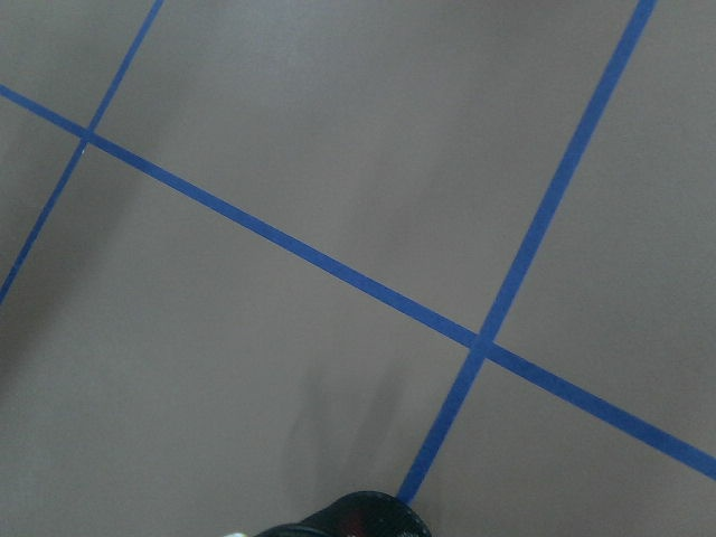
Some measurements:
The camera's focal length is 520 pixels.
point (414, 199) depth (from camera): 34.9 centimeters.
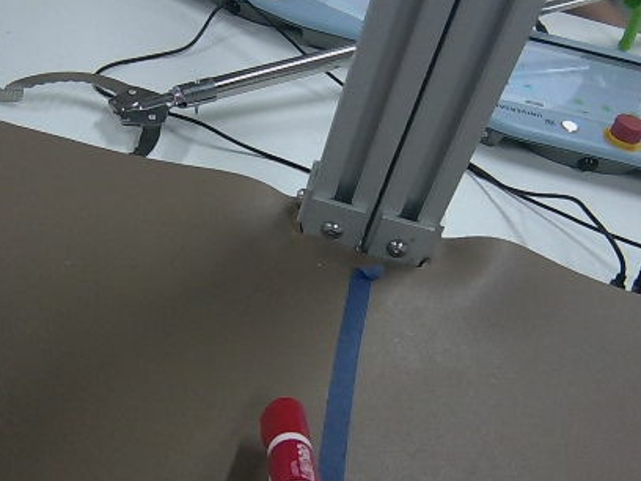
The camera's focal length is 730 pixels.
point (549, 167) depth (from camera): 68.6 centimeters.
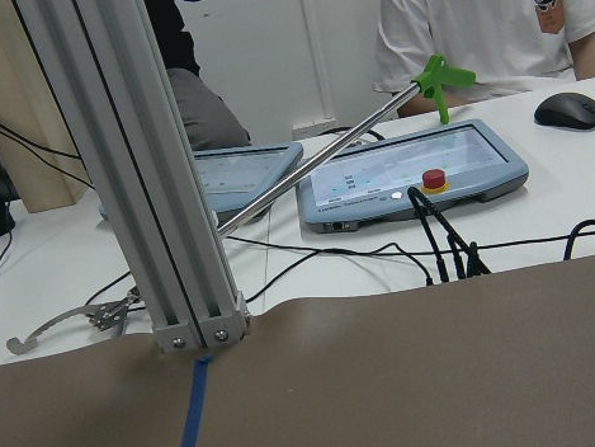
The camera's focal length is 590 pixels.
point (154, 241) depth (from camera): 39.9 centimeters.
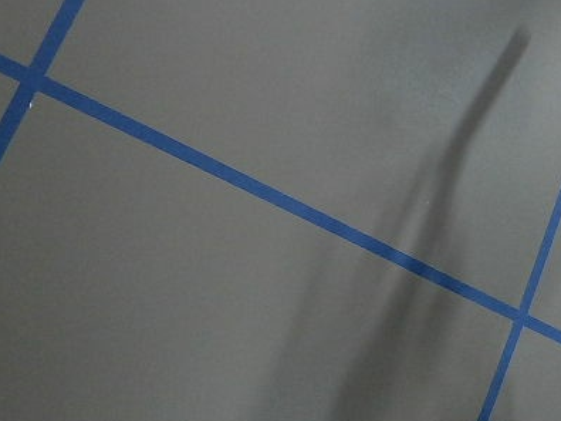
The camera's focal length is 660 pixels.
point (156, 71) depth (from camera): 43.8 centimeters.
